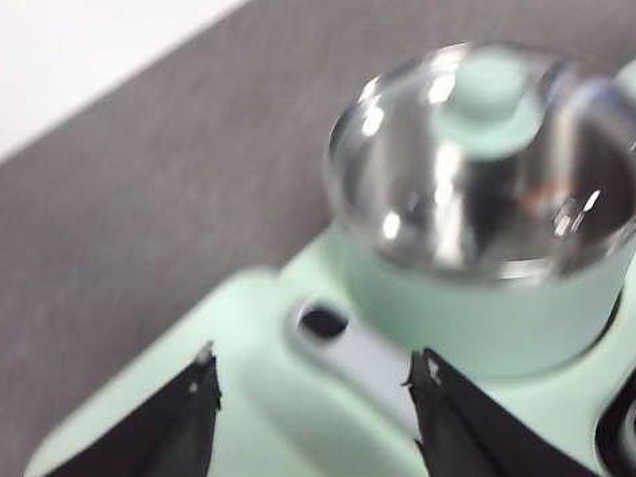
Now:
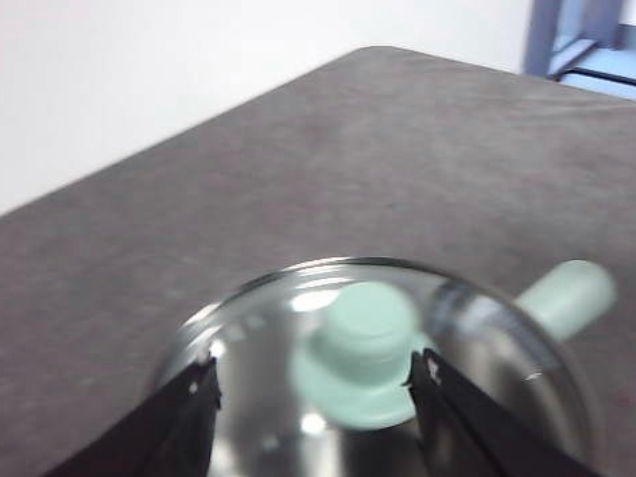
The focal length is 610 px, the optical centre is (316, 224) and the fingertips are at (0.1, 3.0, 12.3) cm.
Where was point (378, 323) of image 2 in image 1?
[499, 79]
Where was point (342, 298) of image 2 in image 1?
[469, 65]
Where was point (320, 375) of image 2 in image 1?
[456, 121]
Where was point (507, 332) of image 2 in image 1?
[601, 108]
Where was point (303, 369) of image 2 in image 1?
[444, 120]
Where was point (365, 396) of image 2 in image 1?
[492, 131]
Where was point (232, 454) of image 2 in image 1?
[388, 211]
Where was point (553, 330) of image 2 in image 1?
out of view
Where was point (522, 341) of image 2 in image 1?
[614, 115]
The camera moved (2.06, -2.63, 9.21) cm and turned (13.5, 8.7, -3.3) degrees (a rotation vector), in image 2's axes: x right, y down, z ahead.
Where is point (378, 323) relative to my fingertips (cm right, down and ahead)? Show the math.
Match in image 1: (499, 79)
Lens distortion: small
Without the rotation = (499, 79) rotated by (-13.5, -8.7, 3.3) degrees = (402, 235)
Disparity in y = 235 - 323 = -88 px
Pixels from centre = 235 - 224 = 11 px
Depth = (focal length × move down - pixels from centre × move ahead) / disparity = (610 × (-2.63) - 11 × 9.21) / (-88) = (-1604.3 - 101.31) / (-88) = -1705.61 / (-88) = 19.4 cm
Right of the camera = (x - centre x) × depth / focal length = (378 - 316) × 19.4 / 610 = 2.0 cm
Down from the camera = (y - centre y) × depth / focal length = (323 - 224) × 19.4 / 610 = 3.1 cm
From the fingertips = (right, down, depth) - fingertips = (2.0, 3.1, 19.4) - (0.1, 3.0, 12.3) = (1.9, 0.1, 7.1) cm
Between the fingers? no
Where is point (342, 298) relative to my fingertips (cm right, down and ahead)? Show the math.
Match in image 1: (469, 65)
Lens distortion: small
Without the rotation = (469, 65) rotated by (-13.5, -8.7, 3.3) degrees = (374, 220)
Disparity in y = 220 - 298 = -78 px
Pixels from centre = 220 - 224 = -4 px
Depth = (focal length × move down - pixels from centre × move ahead) / disparity = (610 × (-2.63) - (-4) × 9.21) / (-78) = (-1604.3 - (-36.84)) / (-78) = -1567.46 / (-78) = 20.1 cm
Right of the camera = (x - centre x) × depth / focal length = (342 - 316) × 20.1 / 610 = 0.9 cm
Down from the camera = (y - centre y) × depth / focal length = (298 - 224) × 20.1 / 610 = 2.4 cm
From the fingertips = (right, down, depth) - fingertips = (0.9, 2.4, 20.1) - (0.1, 3.0, 12.3) = (0.8, -0.6, 7.8) cm
Between the fingers? no
